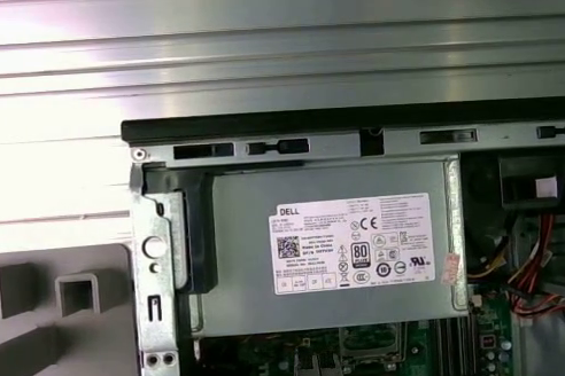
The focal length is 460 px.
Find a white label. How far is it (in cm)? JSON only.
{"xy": [348, 243], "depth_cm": 21.7}
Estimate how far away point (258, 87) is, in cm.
37.1
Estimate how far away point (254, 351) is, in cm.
35.6
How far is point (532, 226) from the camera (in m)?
0.365
